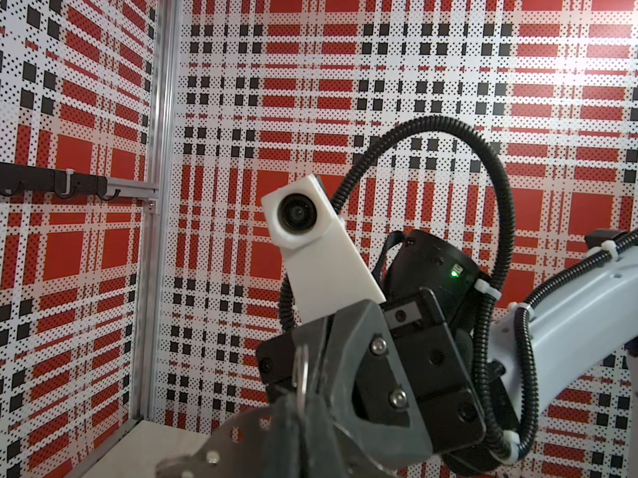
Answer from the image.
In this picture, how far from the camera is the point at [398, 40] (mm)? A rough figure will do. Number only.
665
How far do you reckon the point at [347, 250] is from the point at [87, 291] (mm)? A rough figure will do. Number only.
592
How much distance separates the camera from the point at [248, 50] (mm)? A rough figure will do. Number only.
700
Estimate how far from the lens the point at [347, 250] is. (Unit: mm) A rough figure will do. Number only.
200
